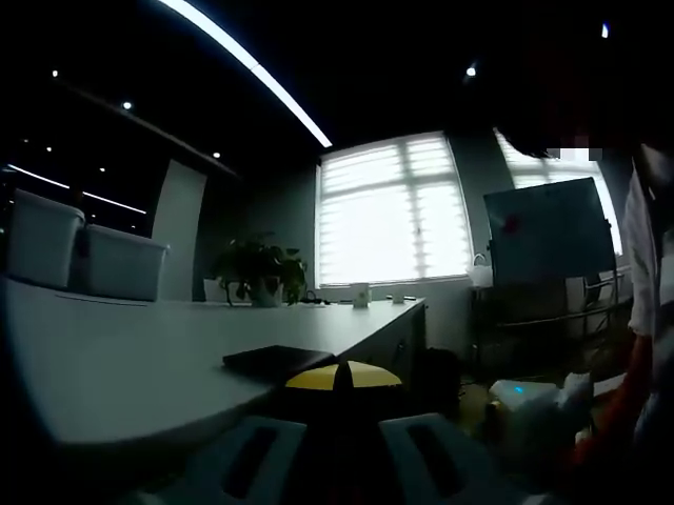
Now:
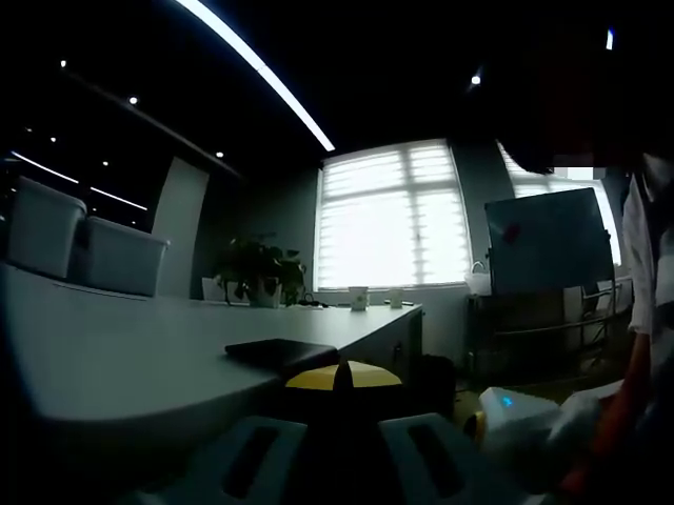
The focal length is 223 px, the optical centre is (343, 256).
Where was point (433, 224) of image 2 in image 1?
[433, 217]
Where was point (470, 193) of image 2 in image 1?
[469, 184]
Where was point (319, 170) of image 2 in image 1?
[317, 167]
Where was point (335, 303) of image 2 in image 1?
[337, 300]
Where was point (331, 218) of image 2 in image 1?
[330, 214]
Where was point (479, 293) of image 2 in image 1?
[481, 285]
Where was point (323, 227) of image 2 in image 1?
[323, 224]
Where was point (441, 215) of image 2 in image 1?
[441, 207]
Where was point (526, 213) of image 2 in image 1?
[525, 203]
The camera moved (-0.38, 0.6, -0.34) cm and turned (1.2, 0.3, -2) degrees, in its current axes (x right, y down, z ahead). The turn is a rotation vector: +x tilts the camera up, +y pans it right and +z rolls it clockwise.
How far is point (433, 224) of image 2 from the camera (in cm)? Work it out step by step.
In image 1: (433, 217)
Lens distortion: small
Without the rotation = (433, 217) rotated by (-1.2, -0.3, 2) degrees = (433, 225)
Shift in y = 225 - 224 = 1 px, too small to triangulate
Depth by eye: about 221.1 cm
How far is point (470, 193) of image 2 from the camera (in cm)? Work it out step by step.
In image 1: (469, 184)
Lens distortion: too large to triangulate
Depth by eye: about 210.4 cm
